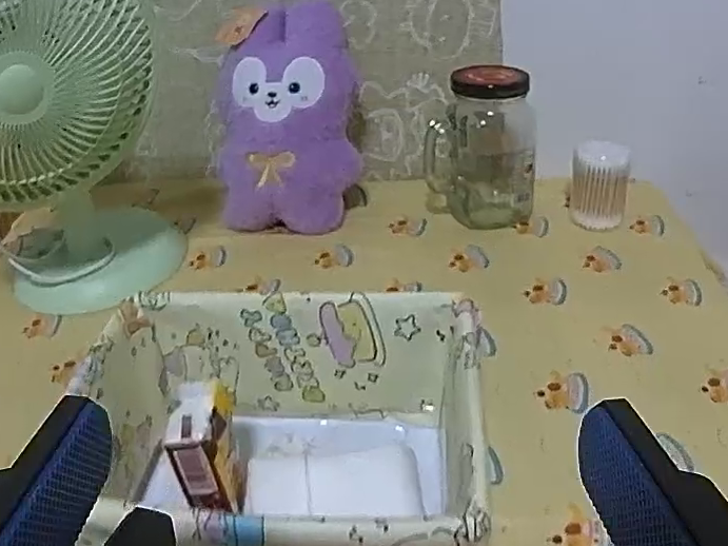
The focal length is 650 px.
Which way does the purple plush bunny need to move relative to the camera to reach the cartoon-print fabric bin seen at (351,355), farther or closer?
closer
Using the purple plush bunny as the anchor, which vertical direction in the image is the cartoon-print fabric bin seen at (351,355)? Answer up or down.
down
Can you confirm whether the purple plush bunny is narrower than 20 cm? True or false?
true
